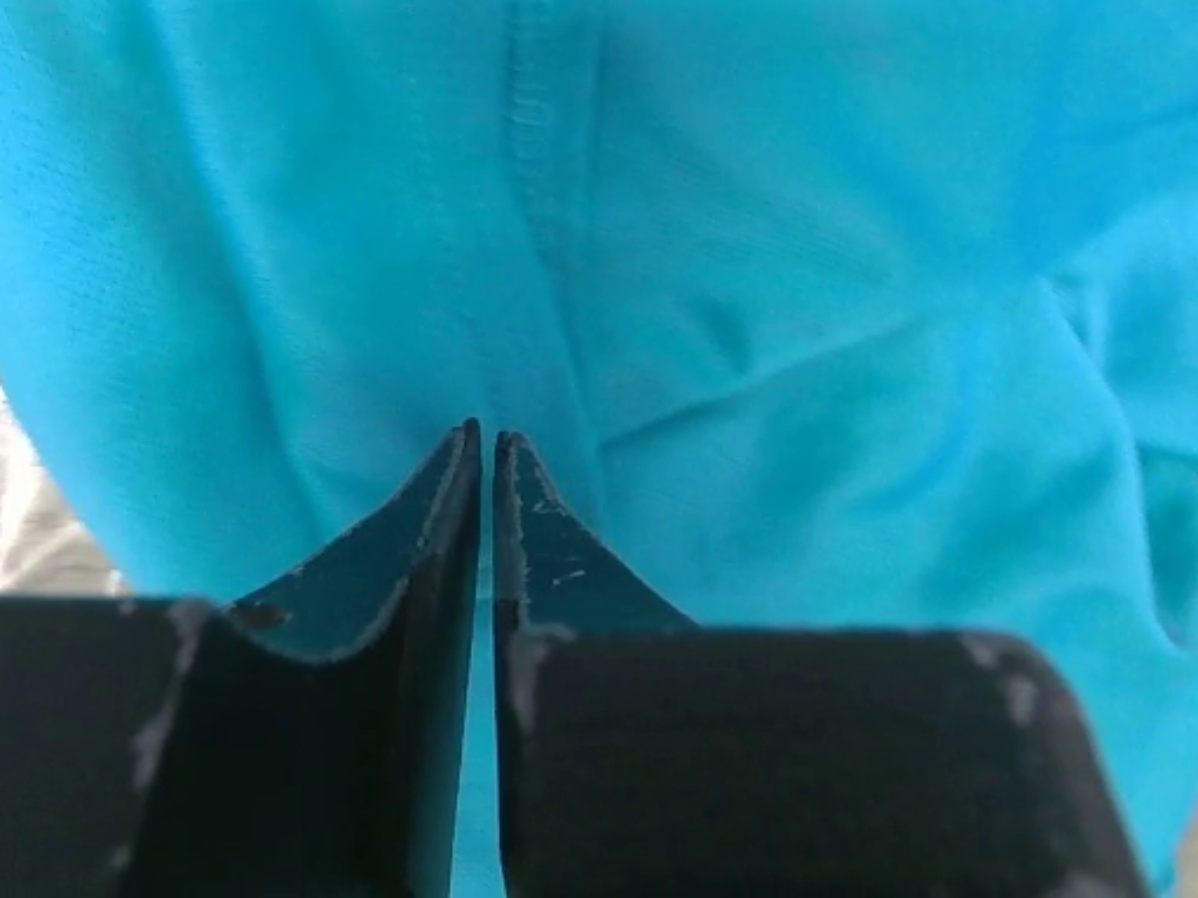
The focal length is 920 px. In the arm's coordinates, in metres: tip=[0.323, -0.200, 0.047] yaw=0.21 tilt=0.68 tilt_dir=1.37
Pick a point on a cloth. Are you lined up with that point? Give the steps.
Cloth: pixel (786, 146)
Going straight down, the gripper lands at: (455, 405)
Offset right in the image ≈ 0.064 m
Offset up in the image ≈ 0.047 m
Image right, in the arm's axes = (cos(yaw), sin(yaw)) = (cos(0.21), sin(0.21)) = (0.978, 0.208)
Image up, in the arm's axes = (-sin(yaw), cos(yaw)) = (-0.208, 0.978)
Move = offset right * image right + offset up * image up = 0.064 * (0.978, 0.208) + 0.047 * (-0.208, 0.978) = (0.053, 0.059) m
Target = tip + move = (0.323, -0.200) + (0.053, 0.059) = (0.376, -0.141) m
Length of the move = sqrt(0.053^2 + 0.059^2) = 0.079 m
Lined up (within 0.02 m)? 0.079 >= 0.02, so no
